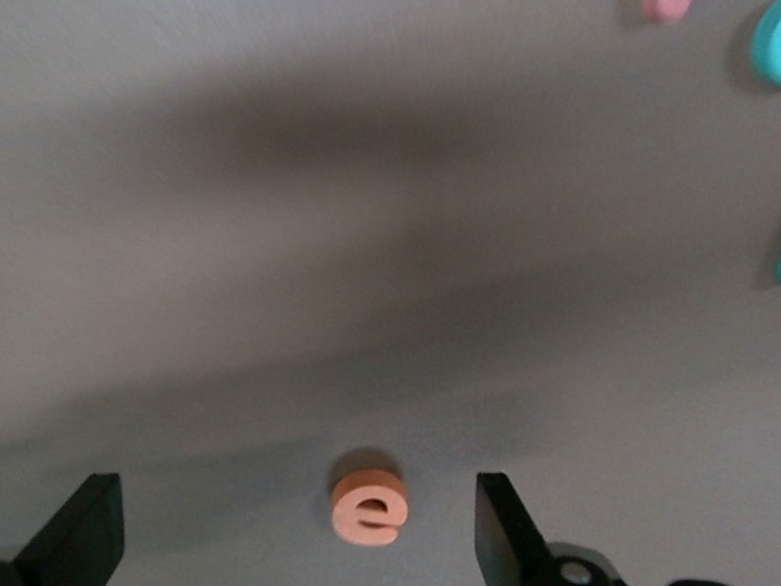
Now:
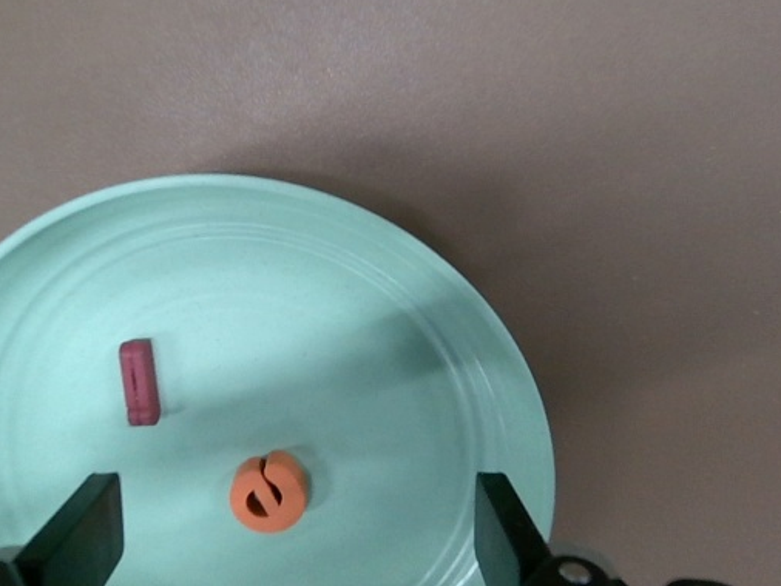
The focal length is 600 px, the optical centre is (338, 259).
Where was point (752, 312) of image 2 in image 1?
[45, 85]
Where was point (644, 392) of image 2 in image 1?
out of view
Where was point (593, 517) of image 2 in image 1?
out of view
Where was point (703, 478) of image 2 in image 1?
[13, 301]
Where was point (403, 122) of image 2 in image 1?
out of view
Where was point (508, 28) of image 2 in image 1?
out of view
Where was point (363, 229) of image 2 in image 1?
out of view
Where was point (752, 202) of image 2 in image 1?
out of view
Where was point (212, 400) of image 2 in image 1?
out of view
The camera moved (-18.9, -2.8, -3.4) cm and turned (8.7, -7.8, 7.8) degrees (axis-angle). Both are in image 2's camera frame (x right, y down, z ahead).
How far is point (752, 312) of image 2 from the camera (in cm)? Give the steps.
Same point in image 1: (45, 85)
Lens distortion: small
Without the rotation = (45, 85) rotated by (-8.7, 7.8, -7.8) degrees = (133, 219)
Parallax in x = 133 − 752 = -619 px
Pixels from centre = 133 − 338 = -205 px
Depth = (focal length × move right − pixels from centre × move ahead) / parallax = (600 × (-18.9) − (-205) × (-3.4)) / (-619) = (-11340 − 697) / (-619) = -12037 / (-619) = 19.4 cm
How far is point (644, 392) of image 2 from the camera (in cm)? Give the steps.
Same point in image 1: out of view, so can't triangulate
Depth by eye ≈ 19.9 cm
